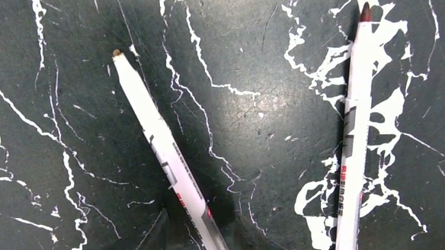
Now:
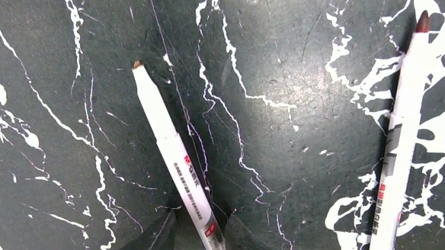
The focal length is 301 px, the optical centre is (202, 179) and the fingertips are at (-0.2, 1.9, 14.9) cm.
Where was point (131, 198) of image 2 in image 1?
[102, 195]
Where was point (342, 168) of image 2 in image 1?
[306, 152]
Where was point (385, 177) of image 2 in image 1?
[346, 158]
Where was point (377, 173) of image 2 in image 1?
[338, 156]
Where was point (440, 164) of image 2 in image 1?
[391, 145]
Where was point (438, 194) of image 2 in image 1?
[392, 174]
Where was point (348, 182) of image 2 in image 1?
[313, 166]
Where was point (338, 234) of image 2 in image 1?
[307, 219]
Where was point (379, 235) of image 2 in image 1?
[344, 217]
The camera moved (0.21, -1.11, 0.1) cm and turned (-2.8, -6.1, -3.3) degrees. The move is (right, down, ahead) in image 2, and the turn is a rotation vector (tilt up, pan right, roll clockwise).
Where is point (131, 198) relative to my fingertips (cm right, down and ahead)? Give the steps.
Same point in image 1: (102, 195)
Lens distortion: small
Without the rotation = (102, 195) rotated by (2.8, 6.1, 3.3) degrees = (136, 175)
Parallax in y = 175 - 198 = -23 px
Pixels from centre = 175 - 179 = -4 px
Depth = (focal length * move down - pixels from centre * move ahead) / parallax = (301 * (-1.11) - (-4) * 0.1) / (-23) = (-334.11 - (-0.4)) / (-23) = -333.71 / (-23) = 14.5 cm
Right of the camera = (x - centre x) * depth / focal length = (131 - 202) * 14.5 / 301 = -3.4 cm
Down from the camera = (y - centre y) * depth / focal length = (198 - 179) * 14.5 / 301 = 0.9 cm
From the fingertips = (right, down, depth) - fingertips = (-3.4, 0.9, 14.5) - (-0.2, 1.9, 14.9) = (-3.2, -1.0, -0.4) cm
Would closing now pinch that exact spot? maybe
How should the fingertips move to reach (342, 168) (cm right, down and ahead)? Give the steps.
Same point in image 1: (306, 152)
Lens distortion: small
Without the rotation = (306, 152) rotated by (2.8, 6.1, 3.3) degrees = (346, 143)
Parallax in y = 143 - 168 = -25 px
Pixels from centre = 143 - 179 = -36 px
Depth = (focal length * move down - pixels from centre * move ahead) / parallax = (301 * (-1.11) - (-36) * 0.1) / (-25) = (-334.11 - (-3.6)) / (-25) = -330.51 / (-25) = 13.2 cm
Right of the camera = (x - centre x) * depth / focal length = (342 - 202) * 13.2 / 301 = 6.1 cm
Down from the camera = (y - centre y) * depth / focal length = (168 - 179) * 13.2 / 301 = -0.5 cm
From the fingertips = (right, down, depth) - fingertips = (6.1, -0.5, 13.2) - (-0.2, 1.9, 14.9) = (6.3, -2.4, -1.7) cm
Would closing now pinch that exact spot? no
